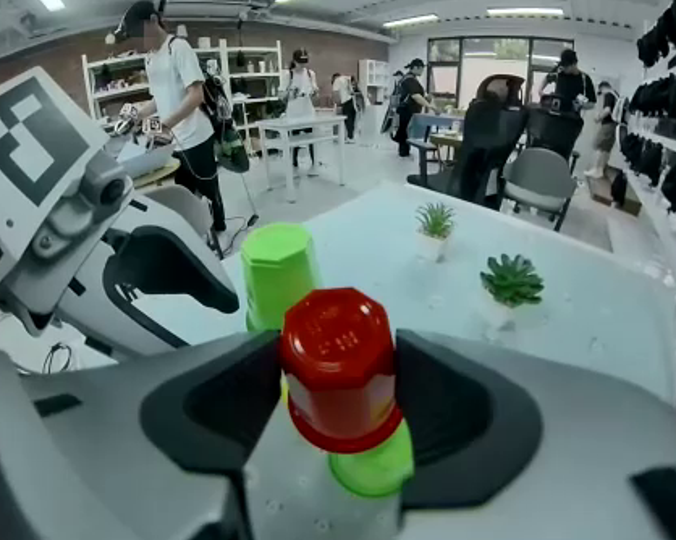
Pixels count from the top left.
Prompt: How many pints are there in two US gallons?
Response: There are 16 US pints in two US gallons.

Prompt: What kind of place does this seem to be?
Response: It looks like a bright indoor workshop or lab with people working at tables.

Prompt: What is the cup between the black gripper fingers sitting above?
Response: A green cup

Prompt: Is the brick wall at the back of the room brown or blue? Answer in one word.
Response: Brown

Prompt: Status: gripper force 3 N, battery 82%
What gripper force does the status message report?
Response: 3 N

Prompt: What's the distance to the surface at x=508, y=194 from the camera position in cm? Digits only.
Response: 136.9

